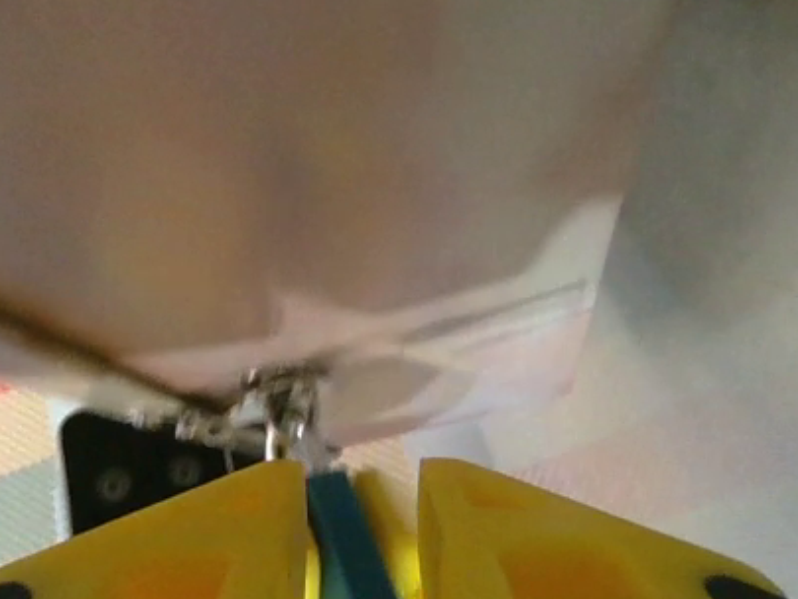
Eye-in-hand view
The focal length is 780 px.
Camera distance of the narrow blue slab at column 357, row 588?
4.1 inches.
